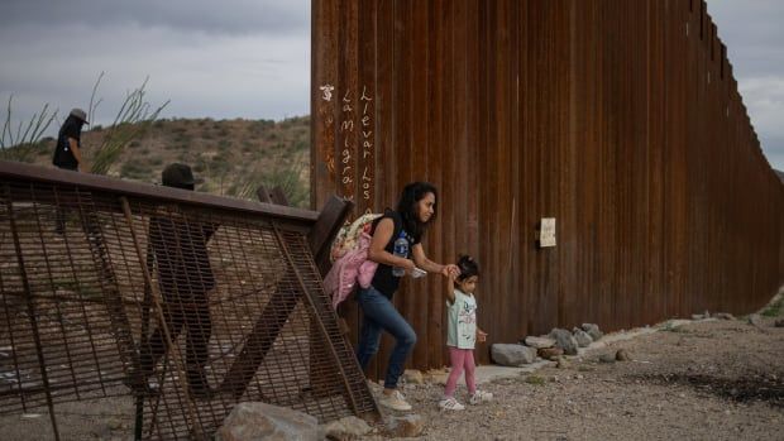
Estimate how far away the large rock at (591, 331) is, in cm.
1118.8
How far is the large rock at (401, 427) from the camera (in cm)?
578.5
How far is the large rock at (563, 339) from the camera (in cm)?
978.9
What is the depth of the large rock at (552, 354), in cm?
924.2
